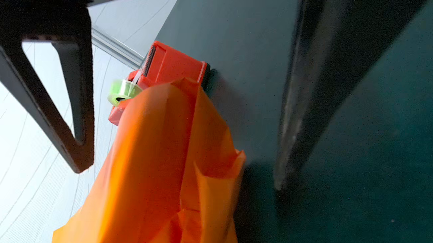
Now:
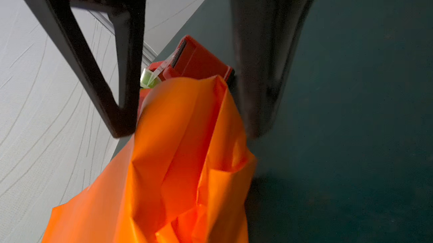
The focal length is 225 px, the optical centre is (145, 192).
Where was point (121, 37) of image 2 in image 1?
[71, 71]
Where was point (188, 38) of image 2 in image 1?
[156, 44]
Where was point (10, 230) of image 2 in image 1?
out of view
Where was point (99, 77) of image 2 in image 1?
[51, 114]
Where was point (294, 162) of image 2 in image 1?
[266, 155]
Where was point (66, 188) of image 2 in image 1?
[73, 206]
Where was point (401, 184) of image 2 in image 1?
[363, 167]
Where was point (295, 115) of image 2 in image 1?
[264, 106]
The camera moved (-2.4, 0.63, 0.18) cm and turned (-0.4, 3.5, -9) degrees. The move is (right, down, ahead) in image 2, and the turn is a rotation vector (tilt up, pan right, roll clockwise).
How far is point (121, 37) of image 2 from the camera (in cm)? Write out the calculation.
Match in image 1: (71, 71)
Lens distortion: small, but non-square pixels can throw off triangulation
Depth: about 10.7 cm
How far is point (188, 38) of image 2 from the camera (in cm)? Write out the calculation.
Match in image 1: (156, 44)
Lens distortion: small, but non-square pixels can throw off triangulation
Depth: about 22.4 cm
